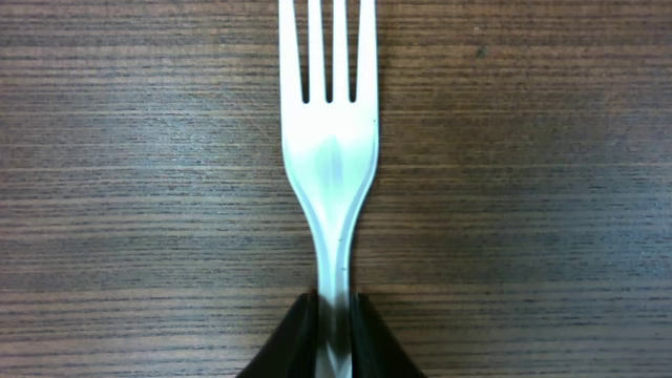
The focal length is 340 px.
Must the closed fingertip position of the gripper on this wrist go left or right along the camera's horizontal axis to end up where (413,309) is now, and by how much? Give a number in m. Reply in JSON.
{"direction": "right", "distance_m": 0.023}

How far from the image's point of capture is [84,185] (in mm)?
97

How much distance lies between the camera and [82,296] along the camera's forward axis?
9.9 centimetres

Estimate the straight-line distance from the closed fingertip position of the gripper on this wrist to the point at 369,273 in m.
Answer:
0.015

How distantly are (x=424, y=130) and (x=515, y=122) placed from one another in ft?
0.086

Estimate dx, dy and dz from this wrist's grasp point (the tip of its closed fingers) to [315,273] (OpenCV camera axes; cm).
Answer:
(-0.5, -1.0, 0.3)

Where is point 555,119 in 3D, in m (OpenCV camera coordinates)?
(0.063, -0.020, 0.097)

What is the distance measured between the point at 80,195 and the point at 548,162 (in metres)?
0.135

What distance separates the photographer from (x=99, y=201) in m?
0.097

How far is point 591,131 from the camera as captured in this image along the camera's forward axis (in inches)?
3.82

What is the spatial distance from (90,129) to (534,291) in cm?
13.7

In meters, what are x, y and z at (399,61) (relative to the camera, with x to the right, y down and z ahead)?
(0.018, -0.036, 0.096)

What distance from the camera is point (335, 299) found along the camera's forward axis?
3.72 inches

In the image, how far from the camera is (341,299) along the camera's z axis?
0.095 metres

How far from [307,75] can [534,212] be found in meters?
0.076

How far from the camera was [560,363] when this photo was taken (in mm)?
100

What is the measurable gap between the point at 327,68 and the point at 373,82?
1.3cm

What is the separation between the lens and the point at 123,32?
0.313ft

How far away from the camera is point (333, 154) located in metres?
0.094

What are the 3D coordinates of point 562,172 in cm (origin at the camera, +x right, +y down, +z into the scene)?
(6.5, -0.5, 9.8)

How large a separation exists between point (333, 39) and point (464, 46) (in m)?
0.037
